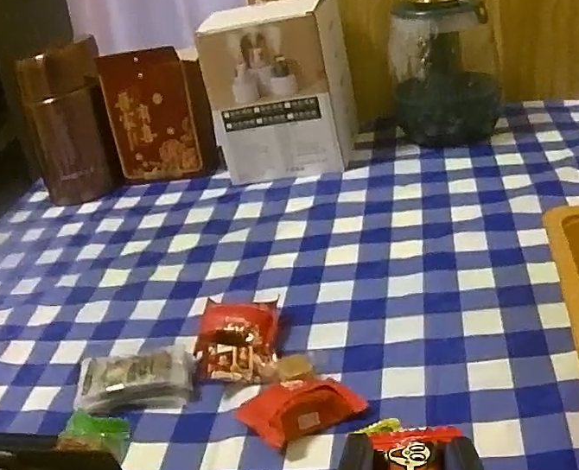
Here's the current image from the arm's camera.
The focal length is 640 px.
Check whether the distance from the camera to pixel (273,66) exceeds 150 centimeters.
No.
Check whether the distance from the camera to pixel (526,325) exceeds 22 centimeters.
Yes.
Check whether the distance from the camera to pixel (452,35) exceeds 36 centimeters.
Yes.
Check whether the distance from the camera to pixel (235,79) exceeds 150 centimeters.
No.
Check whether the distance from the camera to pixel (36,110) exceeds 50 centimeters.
Yes.
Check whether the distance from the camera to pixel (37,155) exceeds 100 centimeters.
No.
